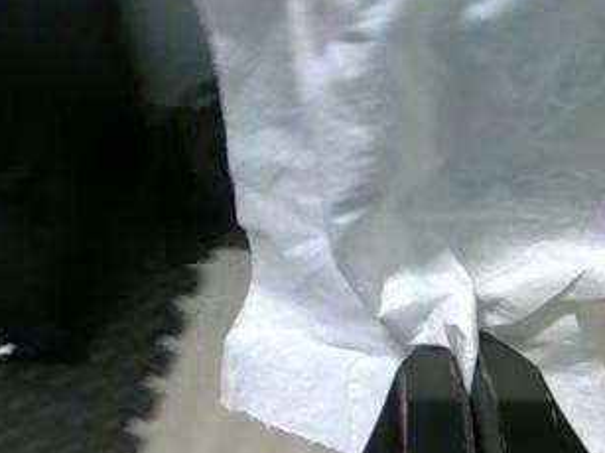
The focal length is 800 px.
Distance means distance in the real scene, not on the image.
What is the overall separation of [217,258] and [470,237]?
3.019 ft

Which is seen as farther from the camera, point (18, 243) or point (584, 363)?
point (18, 243)

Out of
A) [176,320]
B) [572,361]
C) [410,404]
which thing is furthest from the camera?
[176,320]

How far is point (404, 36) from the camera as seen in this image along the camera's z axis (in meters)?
0.092

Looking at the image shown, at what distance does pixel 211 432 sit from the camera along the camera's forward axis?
2.884ft

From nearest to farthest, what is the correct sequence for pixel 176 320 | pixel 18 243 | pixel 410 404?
pixel 410 404, pixel 18 243, pixel 176 320

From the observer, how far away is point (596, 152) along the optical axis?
4.04 inches

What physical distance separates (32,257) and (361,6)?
2.513 feet

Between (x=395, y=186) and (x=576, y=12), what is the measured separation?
0.031 m

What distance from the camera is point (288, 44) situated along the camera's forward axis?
106 millimetres

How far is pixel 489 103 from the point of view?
0.099m

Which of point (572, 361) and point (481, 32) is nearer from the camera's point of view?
point (481, 32)

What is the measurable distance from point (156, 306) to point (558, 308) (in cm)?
89.2

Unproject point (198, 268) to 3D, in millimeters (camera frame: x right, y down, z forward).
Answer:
(-126, 53, 1008)

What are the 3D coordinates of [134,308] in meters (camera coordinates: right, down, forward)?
(-0.195, 0.097, 0.968)

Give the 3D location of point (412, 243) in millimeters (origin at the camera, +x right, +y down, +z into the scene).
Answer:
(15, 2, 108)

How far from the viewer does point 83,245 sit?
2.952 feet

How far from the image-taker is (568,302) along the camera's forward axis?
108mm

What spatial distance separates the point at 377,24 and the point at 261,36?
0.076 ft

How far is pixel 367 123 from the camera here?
0.098m

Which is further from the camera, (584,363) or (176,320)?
(176,320)

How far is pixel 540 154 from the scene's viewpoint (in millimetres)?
103
